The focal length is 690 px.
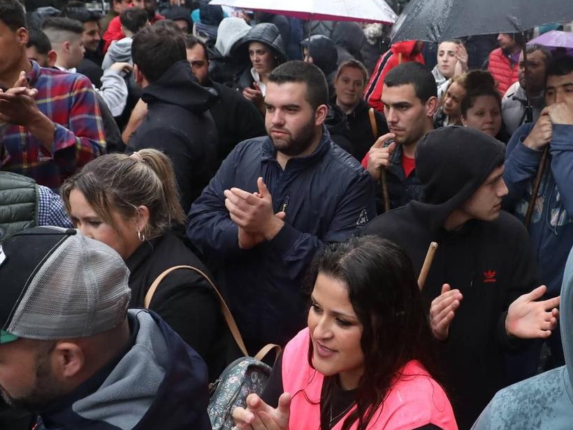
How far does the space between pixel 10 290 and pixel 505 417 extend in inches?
49.6

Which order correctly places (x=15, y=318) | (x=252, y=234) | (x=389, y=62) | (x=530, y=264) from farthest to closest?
(x=389, y=62) > (x=252, y=234) > (x=530, y=264) > (x=15, y=318)

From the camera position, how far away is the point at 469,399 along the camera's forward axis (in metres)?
2.66

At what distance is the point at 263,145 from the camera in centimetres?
365

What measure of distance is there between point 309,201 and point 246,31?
438 centimetres

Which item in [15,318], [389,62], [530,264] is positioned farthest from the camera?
[389,62]

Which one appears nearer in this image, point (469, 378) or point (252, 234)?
point (469, 378)

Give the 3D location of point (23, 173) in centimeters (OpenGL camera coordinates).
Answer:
(-138, 24, -405)

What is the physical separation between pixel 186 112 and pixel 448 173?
234cm

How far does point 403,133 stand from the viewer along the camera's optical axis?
3.75 meters

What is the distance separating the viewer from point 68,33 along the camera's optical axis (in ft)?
21.1

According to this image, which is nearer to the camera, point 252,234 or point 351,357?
point 351,357

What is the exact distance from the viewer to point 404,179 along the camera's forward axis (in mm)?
3867

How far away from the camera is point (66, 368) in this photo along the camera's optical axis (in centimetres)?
193

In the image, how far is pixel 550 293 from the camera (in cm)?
326

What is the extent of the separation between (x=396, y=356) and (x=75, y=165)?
2.61 meters

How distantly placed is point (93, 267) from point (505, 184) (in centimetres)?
166

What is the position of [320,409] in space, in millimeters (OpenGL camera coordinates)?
(115, -574, -2125)

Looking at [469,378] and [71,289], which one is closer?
[71,289]

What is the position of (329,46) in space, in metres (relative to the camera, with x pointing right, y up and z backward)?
(0.44, 1.64, -6.65)

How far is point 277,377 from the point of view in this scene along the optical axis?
2300 millimetres

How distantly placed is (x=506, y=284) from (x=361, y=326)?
0.89 m

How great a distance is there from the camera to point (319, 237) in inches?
134
